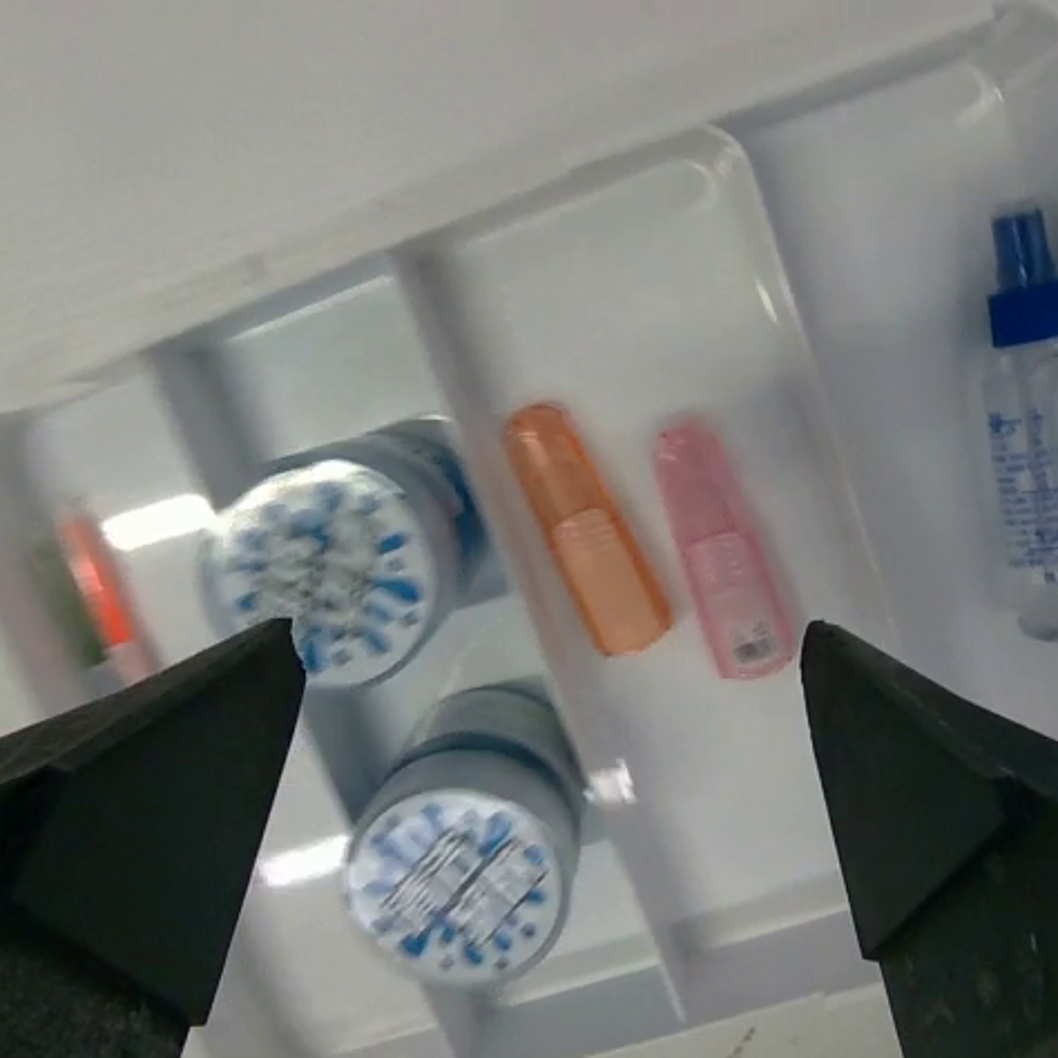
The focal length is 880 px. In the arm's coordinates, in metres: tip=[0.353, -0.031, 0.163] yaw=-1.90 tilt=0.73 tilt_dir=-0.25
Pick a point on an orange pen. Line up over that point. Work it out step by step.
Orange pen: pixel (619, 597)
Going straight down, the gripper lands at: (594, 531)
Offset right in the picture ≈ 0.007 m
Offset up in the picture ≈ -0.022 m
Picture right, in the arm's axes = (cos(yaw), sin(yaw)) = (cos(-1.90), sin(-1.90)) = (-0.323, -0.946)
Picture up, in the arm's axes = (-sin(yaw), cos(yaw)) = (0.946, -0.323)
Move = offset right × picture right + offset up × picture up = 0.007 × (-0.323, -0.946) + (-0.022) × (0.946, -0.323) = (-0.023, 0.000) m
New position = tip + move = (0.353, -0.031) + (-0.023, 0.000) = (0.330, -0.031) m
Length of the move = √((-0.023)² + 0.000²) = 0.023 m
Lined up before moving (within 0.02 m)? 0.023 ≥ 0.02, so no
